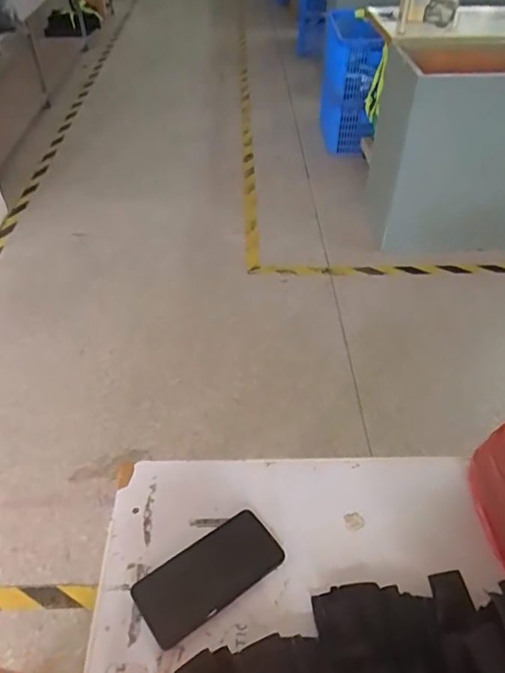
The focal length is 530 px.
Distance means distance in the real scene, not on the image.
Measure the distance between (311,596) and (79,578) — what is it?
3.272ft

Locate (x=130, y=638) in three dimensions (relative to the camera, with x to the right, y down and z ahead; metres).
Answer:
(-0.129, 0.320, 0.558)

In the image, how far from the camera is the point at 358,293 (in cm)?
219.9

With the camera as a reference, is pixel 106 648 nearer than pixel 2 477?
Yes

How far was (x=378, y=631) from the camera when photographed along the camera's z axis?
1.752ft

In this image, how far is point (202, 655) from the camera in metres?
0.536

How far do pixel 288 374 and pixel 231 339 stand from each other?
0.860 feet

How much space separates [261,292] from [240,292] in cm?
9.0

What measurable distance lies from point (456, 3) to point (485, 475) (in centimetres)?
251.0

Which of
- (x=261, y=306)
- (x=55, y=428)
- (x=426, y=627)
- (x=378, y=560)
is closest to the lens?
(x=426, y=627)

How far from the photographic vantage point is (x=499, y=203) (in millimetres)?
2287

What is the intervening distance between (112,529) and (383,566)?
1.081ft

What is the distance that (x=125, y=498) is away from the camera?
676 mm

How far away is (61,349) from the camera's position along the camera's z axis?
80.45 inches

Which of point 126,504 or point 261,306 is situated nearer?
point 126,504

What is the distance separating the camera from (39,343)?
206.1cm

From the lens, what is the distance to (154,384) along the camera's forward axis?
1.878 meters

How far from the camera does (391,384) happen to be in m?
1.846

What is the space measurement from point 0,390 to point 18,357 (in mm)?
155

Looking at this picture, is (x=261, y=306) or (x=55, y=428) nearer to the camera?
(x=55, y=428)

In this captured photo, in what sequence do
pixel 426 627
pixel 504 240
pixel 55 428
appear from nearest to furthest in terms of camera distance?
pixel 426 627
pixel 55 428
pixel 504 240

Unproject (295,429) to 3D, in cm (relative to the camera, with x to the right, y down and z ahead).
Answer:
(14.5, 31.3, 176.9)

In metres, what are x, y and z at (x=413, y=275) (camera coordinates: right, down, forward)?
(0.707, -0.269, 2.318)
